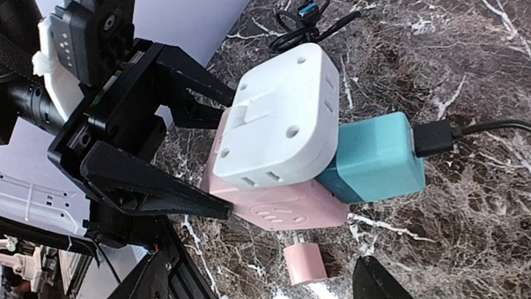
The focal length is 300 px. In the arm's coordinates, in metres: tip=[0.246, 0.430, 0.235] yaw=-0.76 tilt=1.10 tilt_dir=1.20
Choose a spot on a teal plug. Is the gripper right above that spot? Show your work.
Teal plug: pixel (375, 159)
Spot straight below the gripper: (412, 263)
Offset right in the picture: about 0.032 m (as if seen from straight overhead; perspective puts the point's pixel left of the landing spot)
Offset up in the picture: about 0.044 m
Picture right, in the arm's axes = (cos(yaw), sin(yaw)) = (cos(-0.76), sin(-0.76)) = (0.725, -0.689)
Picture up, in the arm's axes = (-sin(yaw), cos(yaw)) = (0.689, 0.725)
Move = offset right * picture right + offset up * picture up = 0.032 * (0.725, -0.689) + 0.044 * (0.689, 0.725) = (0.054, 0.010) m
Target = tip + move = (0.246, 0.430) + (0.054, 0.010) = (0.300, 0.440) m
Length of the move = sqrt(0.054^2 + 0.010^2) = 0.055 m
Lined up (within 0.02 m)? 0.055 >= 0.02, so no
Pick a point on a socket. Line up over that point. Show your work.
Socket: pixel (287, 212)
Spot straight below the gripper: (412, 263)
Offset right in the picture: about -0.021 m
Offset up in the picture: about 0.032 m
Picture right, in the arm's axes = (cos(yaw), sin(yaw)) = (cos(-0.76), sin(-0.76)) = (0.725, -0.689)
Picture up, in the arm's axes = (-sin(yaw), cos(yaw)) = (0.689, 0.725)
Move = offset right * picture right + offset up * picture up = -0.021 * (0.725, -0.689) + 0.032 * (0.689, 0.725) = (0.007, 0.038) m
Target = tip + move = (0.246, 0.430) + (0.007, 0.038) = (0.253, 0.468) m
Length of the move = sqrt(0.007^2 + 0.038^2) = 0.039 m
Lined up to begin with (within 0.02 m)? 0.039 >= 0.02, so no
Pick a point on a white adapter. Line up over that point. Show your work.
White adapter: pixel (278, 110)
Spot straight below the gripper: (412, 263)
Offset right in the picture: about 0.004 m
Offset up in the picture: about 0.062 m
Picture right, in the arm's axes = (cos(yaw), sin(yaw)) = (cos(-0.76), sin(-0.76)) = (0.725, -0.689)
Picture up, in the arm's axes = (-sin(yaw), cos(yaw)) = (0.689, 0.725)
Move = offset right * picture right + offset up * picture up = 0.004 * (0.725, -0.689) + 0.062 * (0.689, 0.725) = (0.046, 0.042) m
Target = tip + move = (0.246, 0.430) + (0.046, 0.042) = (0.292, 0.472) m
Length of the move = sqrt(0.046^2 + 0.042^2) = 0.062 m
Lined up to begin with (within 0.02 m)? 0.062 >= 0.02, so no
